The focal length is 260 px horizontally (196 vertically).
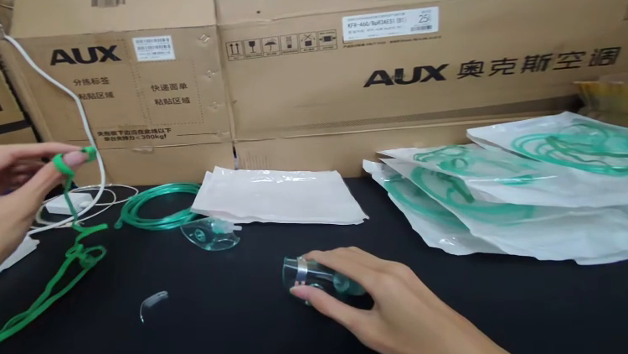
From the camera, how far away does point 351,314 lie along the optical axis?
0.253m

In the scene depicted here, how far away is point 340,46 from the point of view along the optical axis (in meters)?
0.403

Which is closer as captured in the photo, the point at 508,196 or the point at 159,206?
the point at 508,196

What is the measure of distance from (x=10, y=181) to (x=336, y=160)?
0.481m

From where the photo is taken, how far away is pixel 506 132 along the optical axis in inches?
20.83

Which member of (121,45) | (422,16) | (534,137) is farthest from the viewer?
(534,137)

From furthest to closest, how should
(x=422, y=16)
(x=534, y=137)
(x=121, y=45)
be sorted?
(x=534, y=137) > (x=422, y=16) > (x=121, y=45)

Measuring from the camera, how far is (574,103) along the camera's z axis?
1.830 feet

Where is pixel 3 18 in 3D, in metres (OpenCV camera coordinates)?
(-0.498, -0.333, 0.261)

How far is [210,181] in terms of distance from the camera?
0.477 metres

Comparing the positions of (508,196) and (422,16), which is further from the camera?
(422,16)

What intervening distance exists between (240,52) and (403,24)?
259 millimetres

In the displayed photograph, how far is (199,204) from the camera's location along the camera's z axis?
396mm

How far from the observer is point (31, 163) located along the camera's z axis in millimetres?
176

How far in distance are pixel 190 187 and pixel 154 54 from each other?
1.032 ft

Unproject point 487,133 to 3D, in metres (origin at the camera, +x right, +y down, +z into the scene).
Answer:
(0.282, -0.104, 0.527)

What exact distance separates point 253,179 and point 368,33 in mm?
380

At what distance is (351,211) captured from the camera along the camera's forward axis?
43.8cm

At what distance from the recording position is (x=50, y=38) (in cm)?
28.8

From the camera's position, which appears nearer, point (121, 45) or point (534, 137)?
point (121, 45)

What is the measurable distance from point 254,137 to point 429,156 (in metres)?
0.287

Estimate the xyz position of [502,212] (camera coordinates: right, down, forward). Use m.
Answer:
(0.227, 0.051, 0.431)

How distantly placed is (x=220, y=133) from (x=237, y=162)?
87mm
